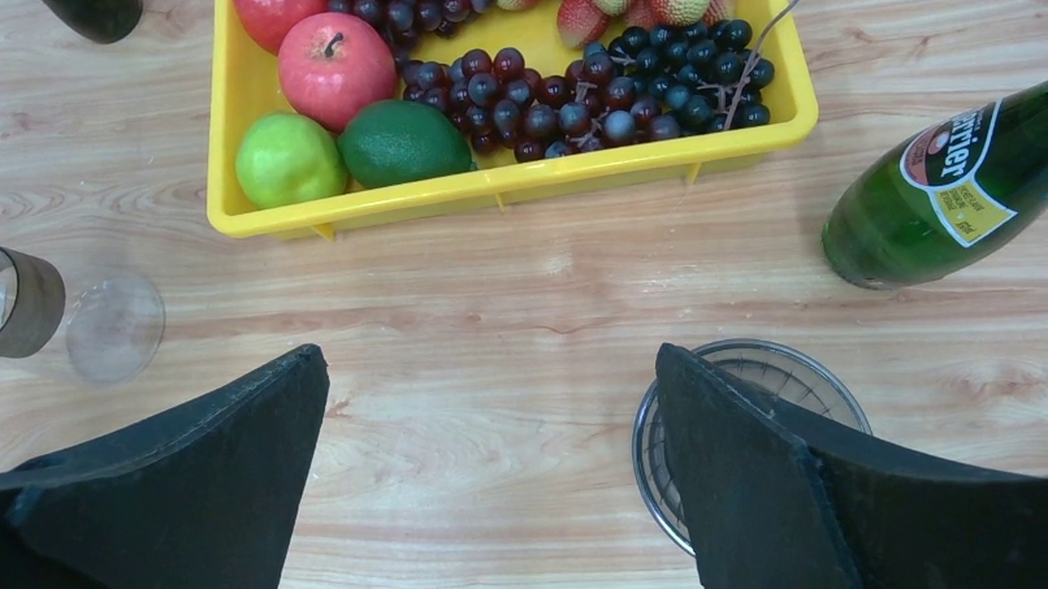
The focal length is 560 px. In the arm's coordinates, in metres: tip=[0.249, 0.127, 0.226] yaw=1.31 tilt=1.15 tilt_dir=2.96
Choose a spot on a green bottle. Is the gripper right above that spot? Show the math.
Green bottle: at (945, 198)
Where the gripper would land: (542, 408)
Error right in the picture ≈ 0.186 m
Error up in the picture ≈ 0.079 m
Picture right, in the arm's axes = (cos(yaw), sin(yaw)) = (cos(1.31), sin(1.31)) = (0.258, 0.966)
Picture up, in the arm's axes = (-sin(yaw), cos(yaw)) = (-0.966, 0.258)
Move = error right * picture right + error up * picture up = 0.186 * (0.258, 0.966) + 0.079 * (-0.966, 0.258) = (-0.028, 0.200) m
Target = tip + move = (0.249, 0.127) + (-0.028, 0.200) = (0.221, 0.327) m
Distance to move = sqrt((-0.028)^2 + 0.200^2) = 0.202 m
Lined up (within 0.02 m)? 0.202 >= 0.02, so no
